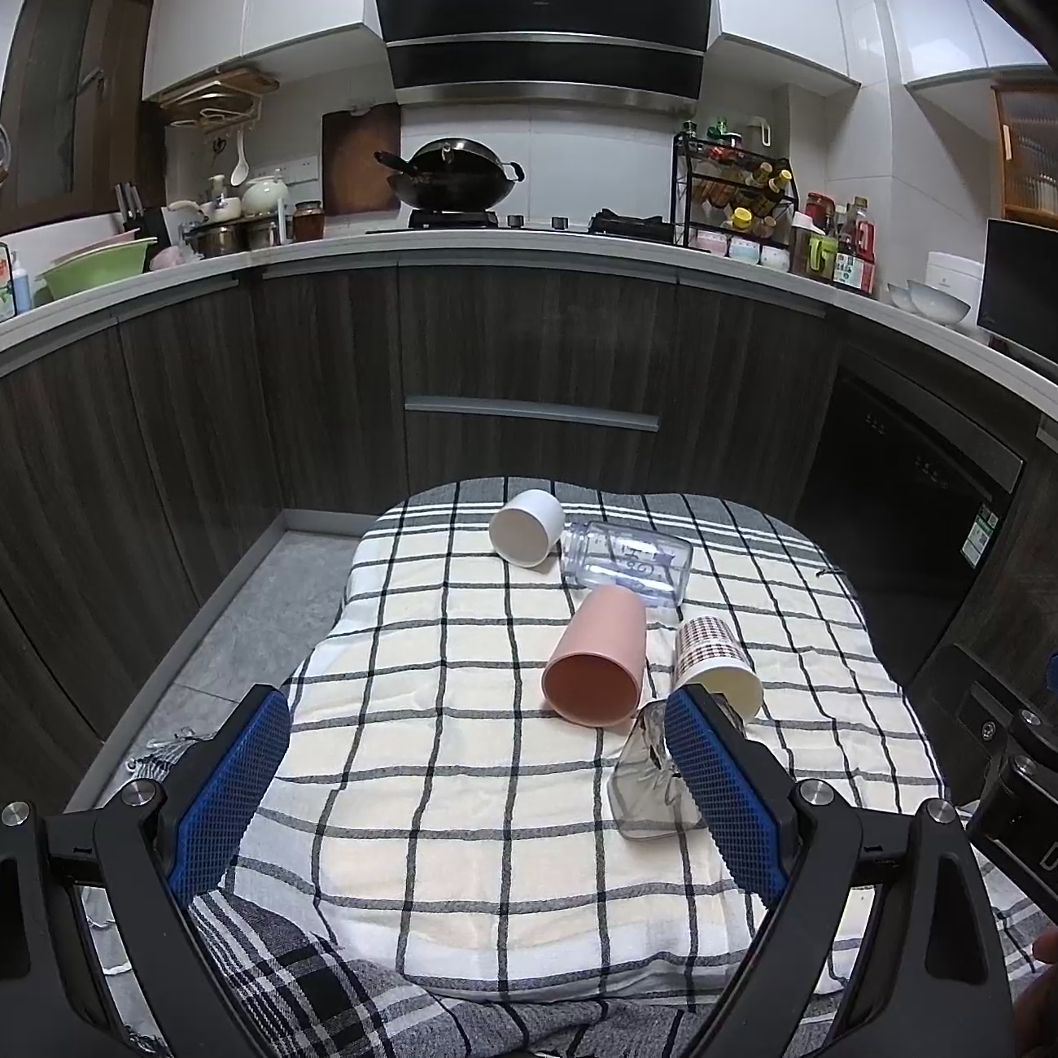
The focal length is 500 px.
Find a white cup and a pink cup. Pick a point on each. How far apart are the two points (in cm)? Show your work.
White cup: pixel (528, 527), depth ≈ 49.3 cm
Pink cup: pixel (597, 668), depth ≈ 35.3 cm
Offset in the image plane ≈ 11.6 cm
Depth offset = 49.3 − 35.3 = 14.0 cm
Total distance = √(offset in the image plane² + depth offset²) = √(11.6² + 14.0²) = 18.2 cm
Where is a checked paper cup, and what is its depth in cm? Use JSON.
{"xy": [715, 664], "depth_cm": 31.8}
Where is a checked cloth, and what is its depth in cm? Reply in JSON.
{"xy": [467, 815], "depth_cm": 29.6}
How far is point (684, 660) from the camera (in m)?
0.352
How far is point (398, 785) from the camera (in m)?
0.313
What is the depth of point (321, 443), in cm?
121.8
